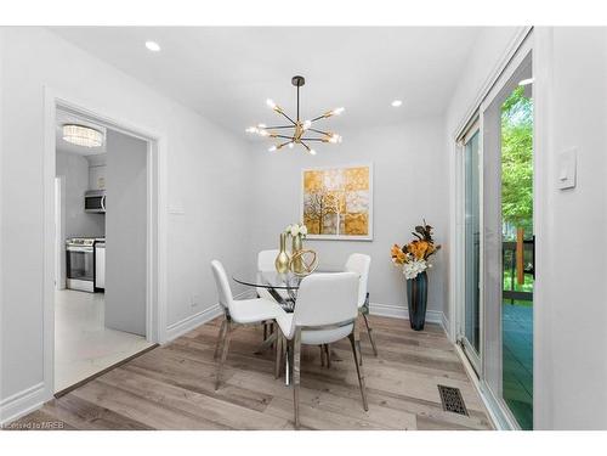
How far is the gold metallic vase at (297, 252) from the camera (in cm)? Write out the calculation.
Opposite edges: (297, 234), (297, 274)
Real span ≈ 36.7 cm
Span in pixels = 274 − 234 = 40 px
Focal length ≈ 260 px
Distance = focal length × real span ÷ span in pixels = 260 × 36.7 ÷ 40 = 238.6 cm
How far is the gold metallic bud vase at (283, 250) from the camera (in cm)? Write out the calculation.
Opposite edges: (284, 232), (280, 274)
Real span ≈ 38.7 cm
Span in pixels = √((284 − 280)² + (274 − 232)²) = 42 px
Distance = focal length × real span ÷ span in pixels = 260 × 38.7 ÷ 42 = 239.6 cm
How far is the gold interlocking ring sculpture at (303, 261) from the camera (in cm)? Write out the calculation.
Opposite edges: (289, 263), (317, 263)
Real span ≈ 26.4 cm
Span in pixels = 317 − 289 = 28 px
Distance = focal length × real span ÷ span in pixels = 260 × 26.4 ÷ 28 = 245.1 cm
